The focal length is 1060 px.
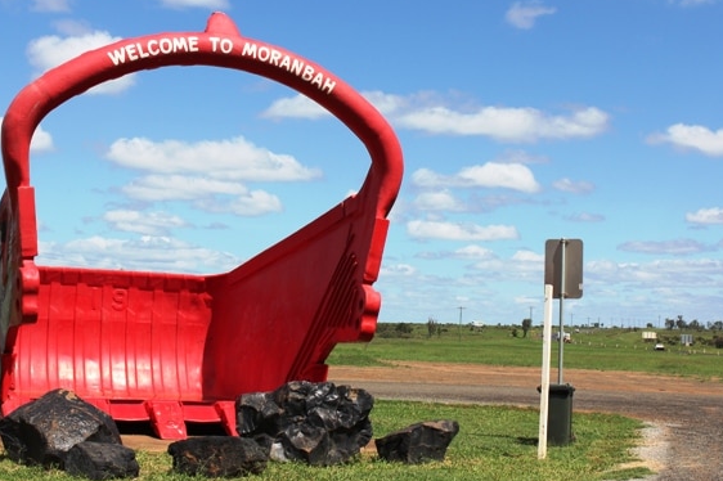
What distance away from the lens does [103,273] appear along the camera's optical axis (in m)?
15.0

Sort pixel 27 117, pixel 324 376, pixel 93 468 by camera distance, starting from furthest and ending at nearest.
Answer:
pixel 324 376
pixel 27 117
pixel 93 468

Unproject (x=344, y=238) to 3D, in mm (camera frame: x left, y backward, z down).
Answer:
(214, -13002, -24)

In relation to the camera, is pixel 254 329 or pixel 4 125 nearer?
pixel 4 125

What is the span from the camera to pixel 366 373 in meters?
30.5

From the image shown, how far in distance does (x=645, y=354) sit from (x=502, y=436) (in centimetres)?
5700

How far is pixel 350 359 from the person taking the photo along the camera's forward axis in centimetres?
3783

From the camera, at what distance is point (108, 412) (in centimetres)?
1280

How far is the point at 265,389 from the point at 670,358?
51.4 metres

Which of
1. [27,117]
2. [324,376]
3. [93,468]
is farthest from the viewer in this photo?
[324,376]

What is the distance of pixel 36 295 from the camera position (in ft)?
35.5

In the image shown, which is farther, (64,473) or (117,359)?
(117,359)

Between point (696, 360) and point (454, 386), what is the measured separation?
113ft

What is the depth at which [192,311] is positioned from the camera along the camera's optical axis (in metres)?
15.5

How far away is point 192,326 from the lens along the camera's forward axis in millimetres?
15476

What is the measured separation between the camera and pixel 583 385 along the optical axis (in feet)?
98.7

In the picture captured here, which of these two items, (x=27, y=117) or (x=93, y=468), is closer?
(x=93, y=468)

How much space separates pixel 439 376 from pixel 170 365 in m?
17.4

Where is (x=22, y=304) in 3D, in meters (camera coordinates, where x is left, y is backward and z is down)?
(3.45, -10.77, 0.65)

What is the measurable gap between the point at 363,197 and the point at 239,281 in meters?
3.40

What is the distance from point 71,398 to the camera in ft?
35.1

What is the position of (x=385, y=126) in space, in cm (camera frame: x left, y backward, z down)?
(-27, -1197, -129)

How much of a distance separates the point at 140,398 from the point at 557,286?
5.72m
